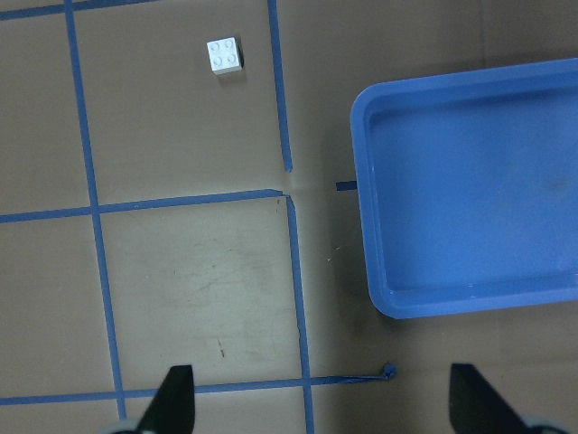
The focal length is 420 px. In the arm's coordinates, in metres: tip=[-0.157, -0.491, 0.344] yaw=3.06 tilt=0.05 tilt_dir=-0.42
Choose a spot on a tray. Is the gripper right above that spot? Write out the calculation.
Tray: at (466, 155)
Where the gripper would land: (314, 239)
Gap right in the image ≈ 0.180 m
Gap up in the image ≈ 0.099 m
Image right, in the arm's axes = (cos(yaw), sin(yaw)) = (cos(3.06), sin(3.06)) = (-0.997, 0.082)
Image up, in the arm's axes = (-sin(yaw), cos(yaw)) = (-0.082, -0.997)
Move = gap right × image right + gap up × image up = 0.180 × (-0.997, 0.082) + 0.099 × (-0.082, -0.997) = (-0.188, -0.084) m
New position = tip + move = (-0.157, -0.491) + (-0.188, -0.084) = (-0.345, -0.575) m
Length of the move = √((-0.188)² + (-0.084)²) = 0.206 m
Lined up (within 0.02 m)? 0.206 ≥ 0.02, so no
